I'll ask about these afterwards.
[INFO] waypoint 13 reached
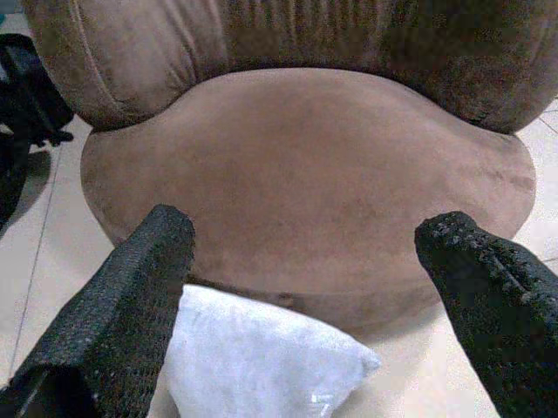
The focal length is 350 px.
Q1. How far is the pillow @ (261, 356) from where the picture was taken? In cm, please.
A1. 38.3 centimeters

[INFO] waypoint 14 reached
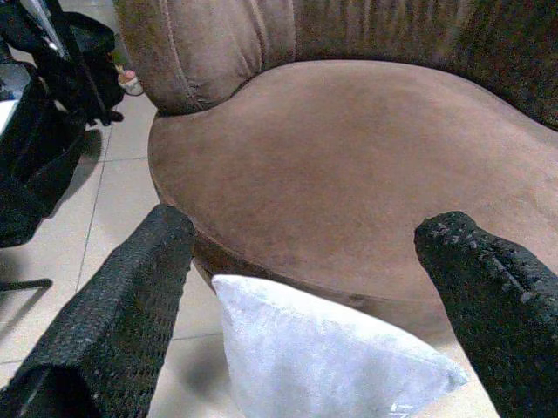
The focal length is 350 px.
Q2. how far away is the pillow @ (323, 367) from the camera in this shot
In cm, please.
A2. 37.8 centimeters

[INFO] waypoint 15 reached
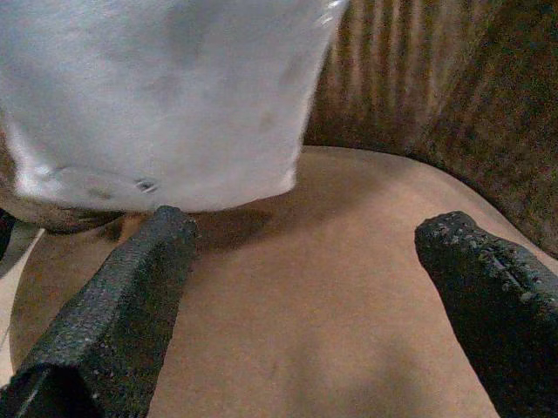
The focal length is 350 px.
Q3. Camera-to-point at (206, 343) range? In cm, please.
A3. 35.8 centimeters

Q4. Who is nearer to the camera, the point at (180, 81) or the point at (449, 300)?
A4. the point at (449, 300)

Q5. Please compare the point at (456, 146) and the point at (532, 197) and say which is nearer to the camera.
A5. the point at (532, 197)

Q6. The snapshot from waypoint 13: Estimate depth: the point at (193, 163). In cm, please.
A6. 54.2 centimeters

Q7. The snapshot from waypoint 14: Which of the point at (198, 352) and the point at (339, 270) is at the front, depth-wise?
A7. the point at (339, 270)

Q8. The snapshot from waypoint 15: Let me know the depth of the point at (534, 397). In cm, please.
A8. 6.4 centimeters

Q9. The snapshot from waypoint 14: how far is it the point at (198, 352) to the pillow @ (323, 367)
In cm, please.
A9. 46.8 centimeters

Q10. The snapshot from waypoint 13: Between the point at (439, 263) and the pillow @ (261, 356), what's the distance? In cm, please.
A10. 32.9 centimeters

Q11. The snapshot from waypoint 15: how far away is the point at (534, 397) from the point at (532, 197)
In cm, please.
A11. 50.5 centimeters

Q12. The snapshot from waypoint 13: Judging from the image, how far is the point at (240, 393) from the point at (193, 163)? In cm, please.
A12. 32.3 centimeters

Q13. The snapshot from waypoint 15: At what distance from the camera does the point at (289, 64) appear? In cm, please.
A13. 24.4 centimeters

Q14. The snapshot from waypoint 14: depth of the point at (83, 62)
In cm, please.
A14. 106.8 centimeters

